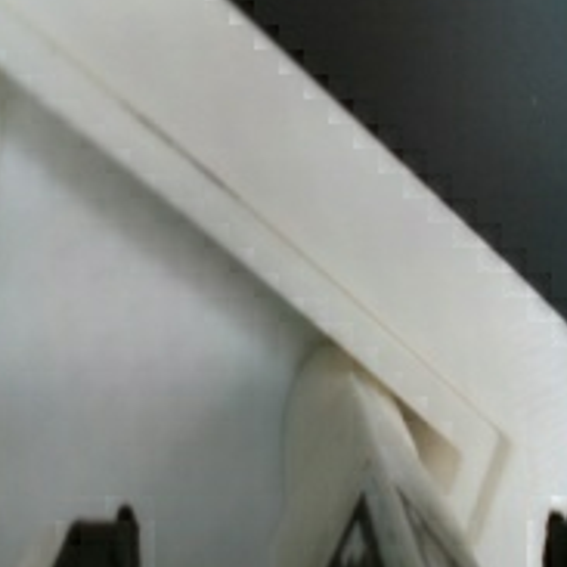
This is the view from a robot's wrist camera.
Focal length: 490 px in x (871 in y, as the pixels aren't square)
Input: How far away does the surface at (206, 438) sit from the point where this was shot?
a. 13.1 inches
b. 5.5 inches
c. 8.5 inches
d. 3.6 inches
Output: b
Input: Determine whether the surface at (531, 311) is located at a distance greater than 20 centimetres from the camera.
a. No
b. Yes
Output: a
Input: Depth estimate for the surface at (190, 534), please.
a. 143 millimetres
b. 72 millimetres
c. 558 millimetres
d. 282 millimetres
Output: a
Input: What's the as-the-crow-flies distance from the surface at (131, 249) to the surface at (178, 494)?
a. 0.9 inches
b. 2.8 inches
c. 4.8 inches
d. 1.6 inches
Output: d
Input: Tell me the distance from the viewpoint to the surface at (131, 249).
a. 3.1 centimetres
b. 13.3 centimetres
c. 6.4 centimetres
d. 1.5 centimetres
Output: b
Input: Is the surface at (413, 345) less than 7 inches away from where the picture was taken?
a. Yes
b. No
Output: a
